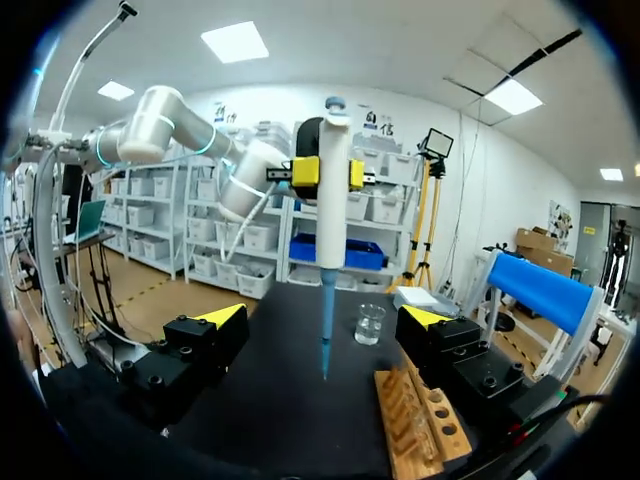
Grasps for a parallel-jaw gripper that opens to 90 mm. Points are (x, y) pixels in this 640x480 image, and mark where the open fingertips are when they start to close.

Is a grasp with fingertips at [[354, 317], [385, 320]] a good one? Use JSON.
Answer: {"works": true}

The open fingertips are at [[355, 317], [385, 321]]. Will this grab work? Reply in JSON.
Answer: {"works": true}

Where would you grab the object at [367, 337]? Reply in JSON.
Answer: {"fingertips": [[352, 317], [386, 324]]}

